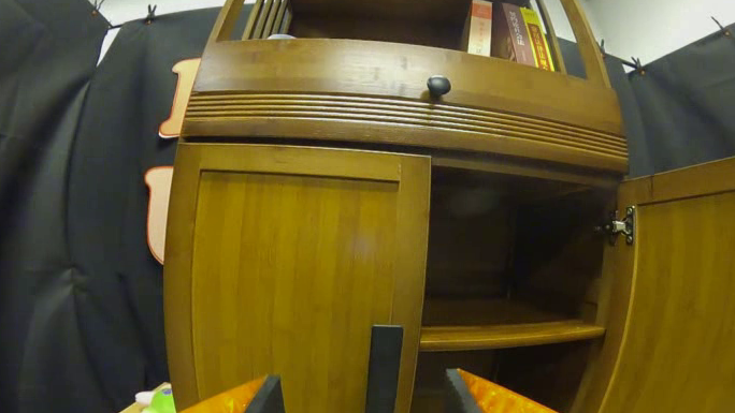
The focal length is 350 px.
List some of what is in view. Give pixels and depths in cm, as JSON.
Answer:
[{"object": "wooden shoe cabinet", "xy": [405, 111], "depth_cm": 35.9}, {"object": "inner shelf", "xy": [507, 334], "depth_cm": 37.0}, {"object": "small green toy", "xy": [158, 400], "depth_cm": 46.9}]

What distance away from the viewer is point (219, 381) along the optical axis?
0.308 metres

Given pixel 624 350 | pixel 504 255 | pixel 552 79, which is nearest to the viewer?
pixel 624 350

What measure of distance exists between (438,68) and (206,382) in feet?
1.611

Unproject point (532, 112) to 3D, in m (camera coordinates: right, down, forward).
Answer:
(0.200, -0.132, 0.370)

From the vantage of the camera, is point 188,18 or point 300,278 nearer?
point 300,278

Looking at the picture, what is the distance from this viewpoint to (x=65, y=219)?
25.62 inches

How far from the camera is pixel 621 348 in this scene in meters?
0.307

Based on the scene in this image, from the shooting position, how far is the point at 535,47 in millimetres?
490

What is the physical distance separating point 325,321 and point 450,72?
0.347 meters

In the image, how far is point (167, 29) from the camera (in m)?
0.881

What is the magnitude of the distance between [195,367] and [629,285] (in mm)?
522

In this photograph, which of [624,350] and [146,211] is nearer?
[624,350]

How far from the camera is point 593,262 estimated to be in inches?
16.12

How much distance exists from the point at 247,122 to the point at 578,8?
55.4 centimetres

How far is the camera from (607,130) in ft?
1.202

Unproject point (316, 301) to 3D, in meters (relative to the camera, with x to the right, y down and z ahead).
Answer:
(-0.051, 0.108, 0.328)

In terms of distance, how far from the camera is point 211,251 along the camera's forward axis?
322mm
